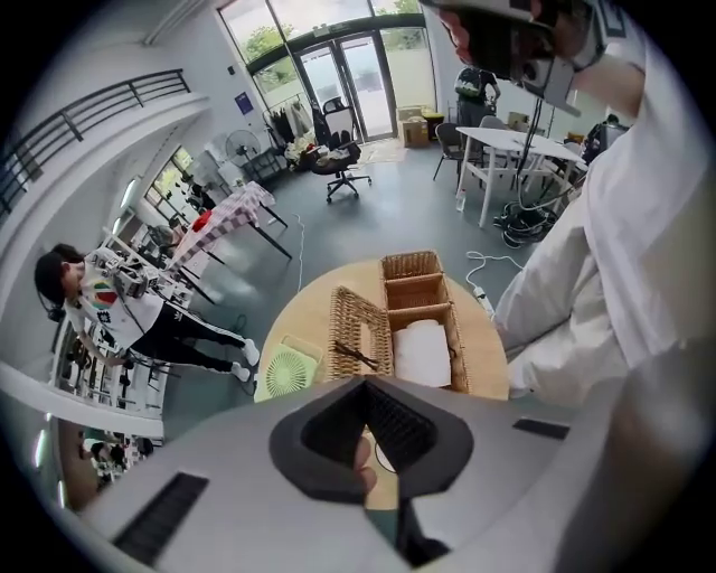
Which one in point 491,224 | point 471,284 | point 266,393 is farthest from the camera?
point 491,224

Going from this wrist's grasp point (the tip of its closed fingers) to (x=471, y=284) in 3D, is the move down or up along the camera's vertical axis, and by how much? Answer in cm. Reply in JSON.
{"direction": "up", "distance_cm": 8.3}

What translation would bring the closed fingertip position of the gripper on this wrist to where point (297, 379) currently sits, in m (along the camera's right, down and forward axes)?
(-0.145, 0.142, 0.214)

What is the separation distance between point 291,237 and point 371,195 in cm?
108.2

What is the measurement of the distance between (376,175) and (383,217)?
1040mm

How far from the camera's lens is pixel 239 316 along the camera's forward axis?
4.986 ft

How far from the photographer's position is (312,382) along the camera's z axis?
321 millimetres

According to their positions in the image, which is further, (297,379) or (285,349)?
(285,349)

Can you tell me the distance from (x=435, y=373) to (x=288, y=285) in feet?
4.932

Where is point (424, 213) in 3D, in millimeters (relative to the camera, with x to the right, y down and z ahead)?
(618, -740, 1503)

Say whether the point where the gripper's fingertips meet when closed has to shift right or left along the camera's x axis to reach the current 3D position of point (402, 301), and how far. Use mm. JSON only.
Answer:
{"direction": "right", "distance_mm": 85}

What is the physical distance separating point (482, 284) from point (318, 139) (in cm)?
400.9

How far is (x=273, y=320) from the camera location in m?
1.369

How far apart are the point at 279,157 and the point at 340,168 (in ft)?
8.594

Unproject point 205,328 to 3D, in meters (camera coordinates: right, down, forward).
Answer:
(-1.130, 0.286, 0.950)

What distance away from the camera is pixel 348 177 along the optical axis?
2003 mm

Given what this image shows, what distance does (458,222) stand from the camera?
1351 mm

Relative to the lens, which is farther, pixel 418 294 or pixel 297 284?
pixel 297 284

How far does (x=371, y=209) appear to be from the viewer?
1.718 meters

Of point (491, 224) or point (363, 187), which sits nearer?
point (491, 224)

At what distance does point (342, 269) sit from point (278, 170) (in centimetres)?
435.9

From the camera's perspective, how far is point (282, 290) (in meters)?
1.504

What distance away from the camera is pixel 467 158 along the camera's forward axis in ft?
3.592

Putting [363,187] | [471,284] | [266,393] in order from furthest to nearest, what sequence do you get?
[363,187]
[471,284]
[266,393]

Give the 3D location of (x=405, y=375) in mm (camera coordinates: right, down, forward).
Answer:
(76, 147, 264)

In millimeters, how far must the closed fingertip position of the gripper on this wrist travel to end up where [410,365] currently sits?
193

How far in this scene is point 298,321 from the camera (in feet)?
1.409
